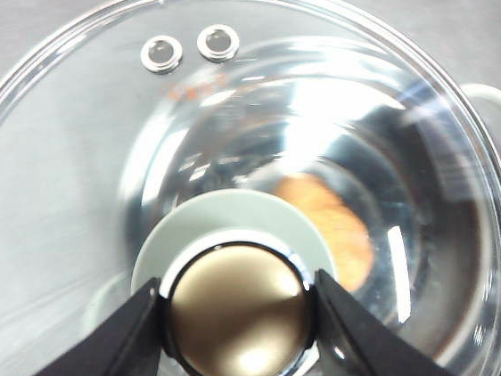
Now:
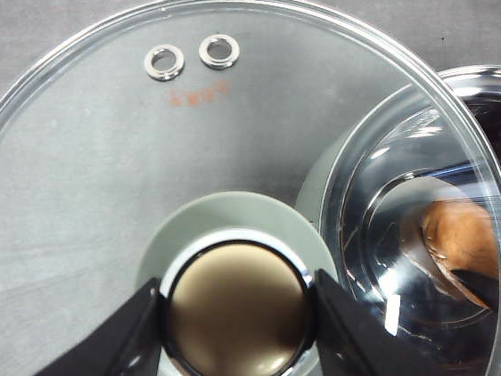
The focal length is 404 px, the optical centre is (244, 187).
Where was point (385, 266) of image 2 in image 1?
hidden
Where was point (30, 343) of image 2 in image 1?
out of view
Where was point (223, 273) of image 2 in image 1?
moved
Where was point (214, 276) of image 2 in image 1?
moved
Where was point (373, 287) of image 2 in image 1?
hidden
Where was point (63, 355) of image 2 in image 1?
on the gripper
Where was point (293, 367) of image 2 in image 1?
on the gripper
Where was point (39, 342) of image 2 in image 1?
out of view
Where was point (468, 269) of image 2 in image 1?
hidden
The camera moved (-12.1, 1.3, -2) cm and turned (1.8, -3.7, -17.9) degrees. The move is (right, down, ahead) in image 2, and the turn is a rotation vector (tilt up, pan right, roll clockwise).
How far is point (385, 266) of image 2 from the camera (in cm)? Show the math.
Match in image 1: hidden, so can't triangulate
Estimated depth ≈ 35.3 cm
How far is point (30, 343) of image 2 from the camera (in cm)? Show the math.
Match in image 1: out of view, so can't triangulate
Estimated depth ≈ 37.5 cm
